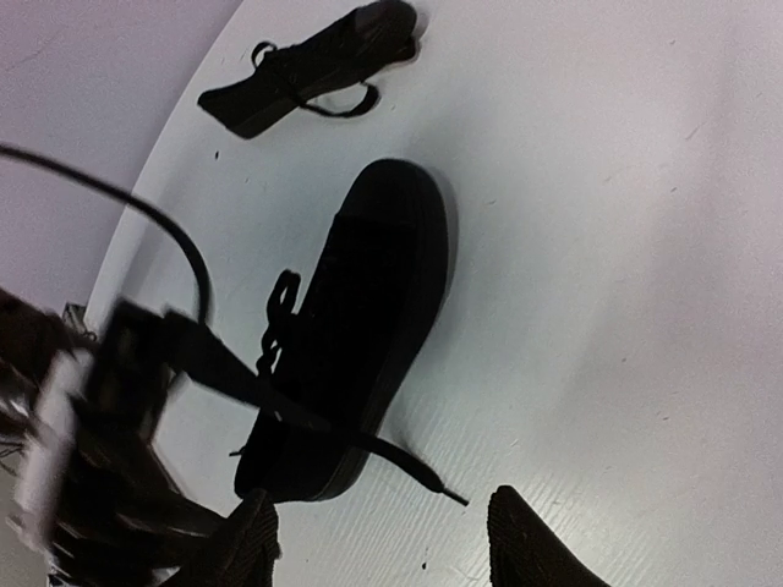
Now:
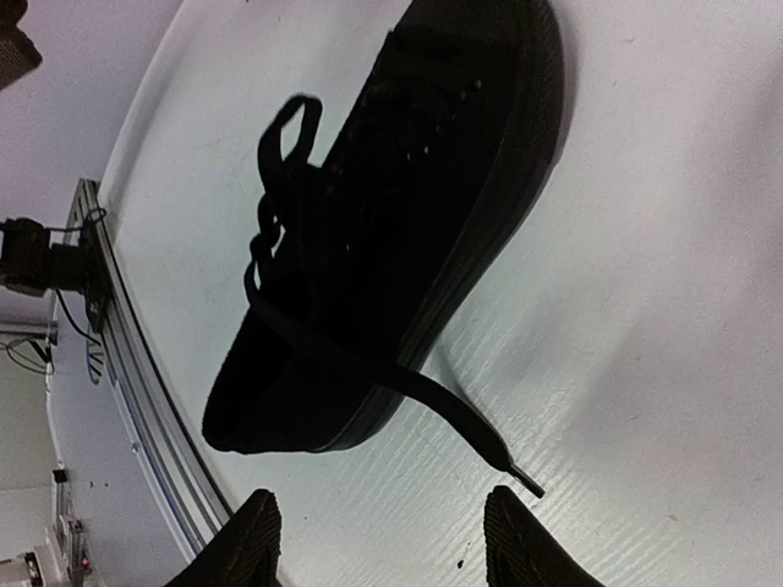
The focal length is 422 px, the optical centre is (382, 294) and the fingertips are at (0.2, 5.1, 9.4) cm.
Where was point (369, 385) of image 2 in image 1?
[345, 446]
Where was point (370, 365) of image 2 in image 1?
[344, 433]
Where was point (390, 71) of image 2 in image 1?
[339, 247]
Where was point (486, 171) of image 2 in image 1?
[402, 308]
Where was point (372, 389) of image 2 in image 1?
[347, 449]
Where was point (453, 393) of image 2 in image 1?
[400, 447]
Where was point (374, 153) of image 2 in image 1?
[334, 303]
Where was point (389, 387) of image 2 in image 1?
[358, 446]
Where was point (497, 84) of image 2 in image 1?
[404, 254]
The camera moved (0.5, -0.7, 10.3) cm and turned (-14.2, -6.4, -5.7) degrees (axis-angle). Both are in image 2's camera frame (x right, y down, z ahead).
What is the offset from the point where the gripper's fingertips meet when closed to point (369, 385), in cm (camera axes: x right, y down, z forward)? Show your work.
Same point in image 1: (345, 446)
Lens distortion: too large to triangulate
Estimated depth ≈ 17.2 cm
Right of the camera = (x − centre x) × depth ÷ focal length = (369 − 382) × 17.2 ÷ 422 = -0.5 cm
Down from the camera = (y − centre y) × depth ÷ focal length = (385 − 294) × 17.2 ÷ 422 = 3.7 cm
From the fingertips = (right, down, depth) − fingertips = (-0.5, 3.7, 17.2) − (0.2, 5.1, 9.4) = (-0.7, -1.4, 7.8) cm
Would the fingertips close on that exact spot? no
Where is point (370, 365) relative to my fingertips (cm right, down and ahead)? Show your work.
Same point in image 1: (344, 433)
Lens distortion: too large to triangulate
Estimated depth ≈ 16.7 cm
Right of the camera = (x − centre x) × depth ÷ focal length = (370 − 382) × 16.7 ÷ 422 = -0.5 cm
Down from the camera = (y − centre y) × depth ÷ focal length = (365 − 294) × 16.7 ÷ 422 = 2.8 cm
From the fingertips = (right, down, depth) − fingertips = (-0.5, 2.8, 16.7) − (0.2, 5.1, 9.4) = (-0.7, -2.3, 7.3) cm
Would the fingertips close on that exact spot? no
